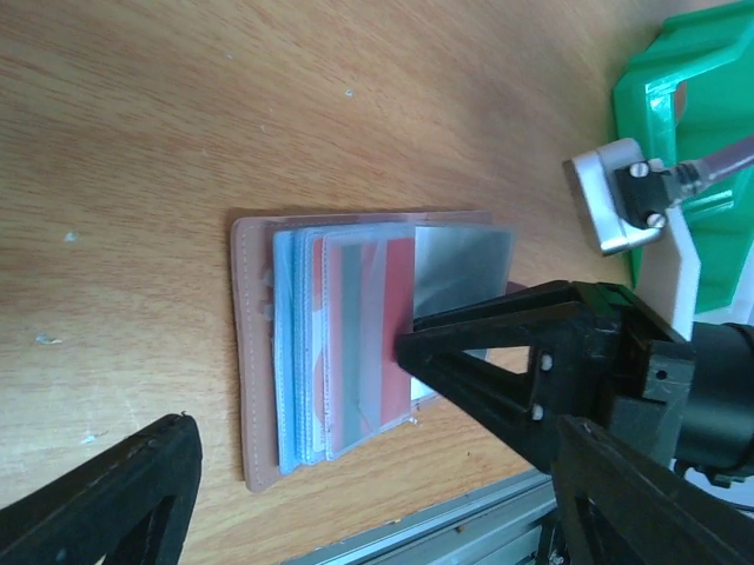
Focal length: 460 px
Identify which of the pink-brown cover seen at (250, 354) and the red credit card seen at (396, 288) is farther from the gripper's fingertips. The red credit card
I need the grey card seen at (467, 266) at the pink-brown cover seen at (250, 354). Do I move it left or right in the picture? Left
On screen, relative to the pink-brown cover seen at (250, 354), is the grey card seen at (467, 266) up or down? Up
